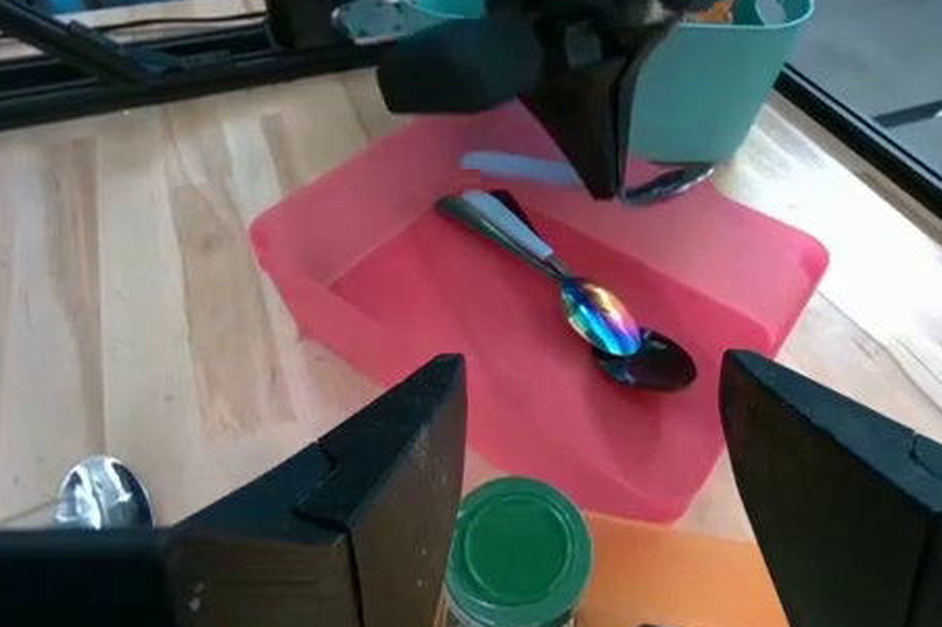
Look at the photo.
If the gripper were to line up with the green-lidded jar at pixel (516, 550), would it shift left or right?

left

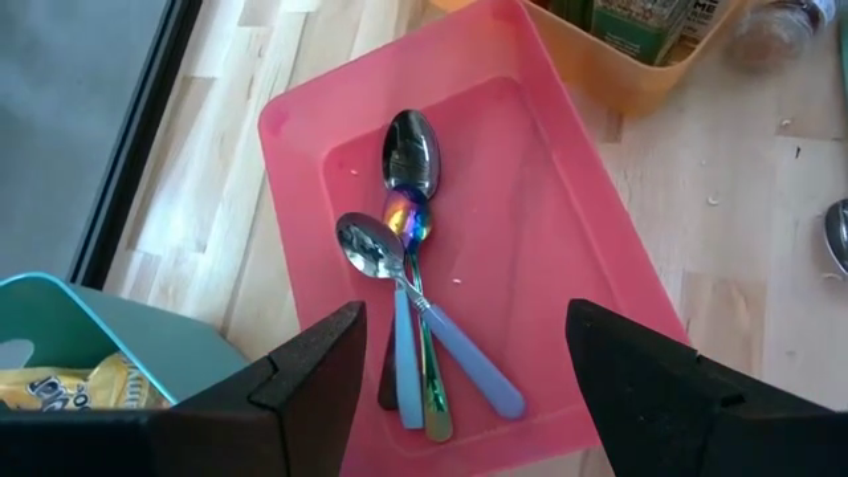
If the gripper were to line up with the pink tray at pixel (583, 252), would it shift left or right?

right

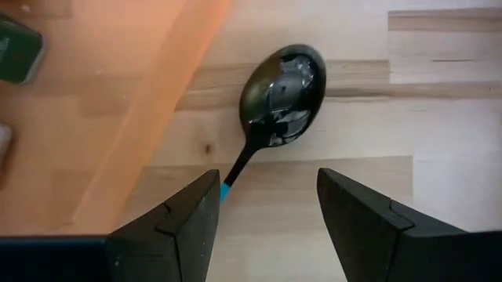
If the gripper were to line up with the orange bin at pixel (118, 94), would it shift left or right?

left

